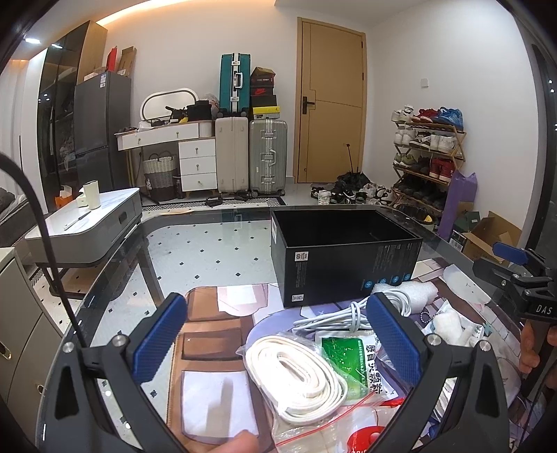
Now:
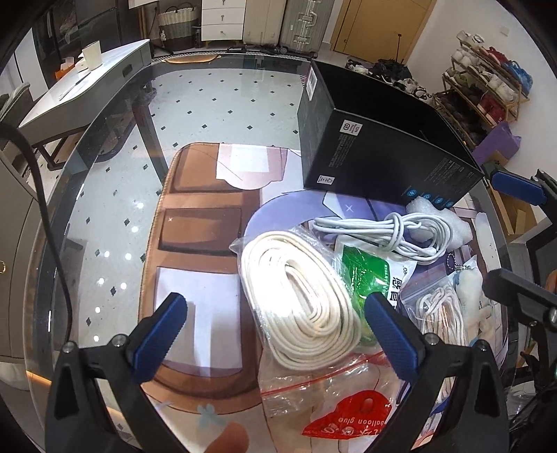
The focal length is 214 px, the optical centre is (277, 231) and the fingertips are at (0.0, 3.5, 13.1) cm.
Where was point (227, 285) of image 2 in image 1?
[238, 379]
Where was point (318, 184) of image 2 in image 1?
[293, 302]
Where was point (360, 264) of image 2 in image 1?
[338, 346]
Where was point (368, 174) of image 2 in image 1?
[327, 284]
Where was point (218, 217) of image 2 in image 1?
[224, 336]
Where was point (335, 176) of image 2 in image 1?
[303, 293]
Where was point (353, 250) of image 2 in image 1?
[329, 339]
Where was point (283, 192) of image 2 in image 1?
[269, 314]
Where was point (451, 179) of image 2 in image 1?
[395, 259]
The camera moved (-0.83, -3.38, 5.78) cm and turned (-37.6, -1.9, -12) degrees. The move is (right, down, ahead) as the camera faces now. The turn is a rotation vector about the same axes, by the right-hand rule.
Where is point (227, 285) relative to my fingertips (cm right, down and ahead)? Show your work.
Same point in image 1: (238, 379)
Lens distortion: too large to triangulate
Estimated depth ≈ 13.2 cm
Right of the camera ≈ -3.2 cm
Down from the camera ≈ 3.5 cm
Offset = (right, down, depth) − fingertips = (-3.2, 3.5, 13.2) − (0.0, 3.5, 13.1) = (-3.2, 0.0, 0.1) cm
Between the fingers? maybe
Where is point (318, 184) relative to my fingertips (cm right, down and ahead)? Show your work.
Same point in image 1: (293, 302)
Lens distortion: too large to triangulate
Estimated depth ≈ 17.0 cm
Right of the camera ≈ 3.4 cm
Down from the camera ≈ -3.8 cm
Offset = (right, down, depth) − fingertips = (3.4, -3.8, 17.0) − (0.0, 3.5, 13.1) = (3.4, -7.3, 3.9) cm
Between the fingers? no
